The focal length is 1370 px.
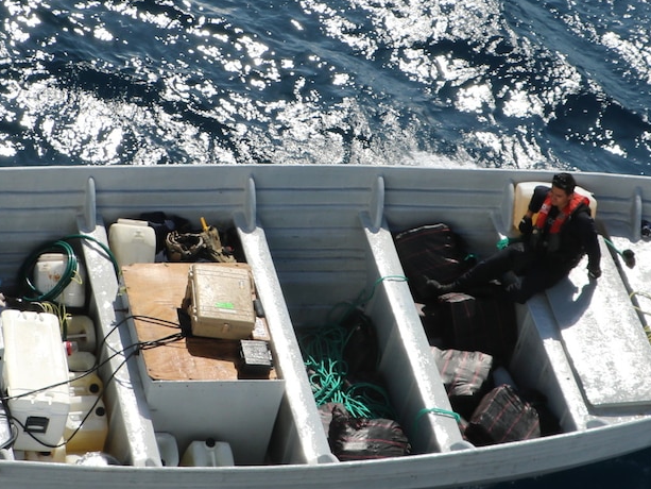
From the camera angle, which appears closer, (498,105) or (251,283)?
(251,283)

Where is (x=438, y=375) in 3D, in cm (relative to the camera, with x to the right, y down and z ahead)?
(119, 138, 1461)

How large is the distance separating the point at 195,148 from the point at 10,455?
6.18 meters

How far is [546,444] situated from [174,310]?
157 inches

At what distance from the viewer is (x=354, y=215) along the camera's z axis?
1598 cm

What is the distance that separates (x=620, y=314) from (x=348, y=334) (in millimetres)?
3061

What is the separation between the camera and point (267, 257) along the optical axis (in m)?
15.2

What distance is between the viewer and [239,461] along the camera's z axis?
568 inches

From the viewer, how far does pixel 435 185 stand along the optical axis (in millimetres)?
16080

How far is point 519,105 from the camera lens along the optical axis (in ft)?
64.3

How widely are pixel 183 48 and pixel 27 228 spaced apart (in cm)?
508

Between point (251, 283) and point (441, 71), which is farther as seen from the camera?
point (441, 71)

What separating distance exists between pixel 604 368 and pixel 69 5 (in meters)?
9.39

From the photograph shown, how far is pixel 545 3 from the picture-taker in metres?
21.1

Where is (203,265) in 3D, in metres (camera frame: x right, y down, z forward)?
(-1.28, 0.21, 14.42)

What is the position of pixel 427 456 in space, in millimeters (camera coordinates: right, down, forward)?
(984, 2036, 13411)

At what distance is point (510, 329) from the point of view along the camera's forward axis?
15.6m

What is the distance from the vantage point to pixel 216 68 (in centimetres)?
1914

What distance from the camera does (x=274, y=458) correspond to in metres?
14.4

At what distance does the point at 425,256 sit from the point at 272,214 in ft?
6.01

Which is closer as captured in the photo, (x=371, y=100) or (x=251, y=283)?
(x=251, y=283)
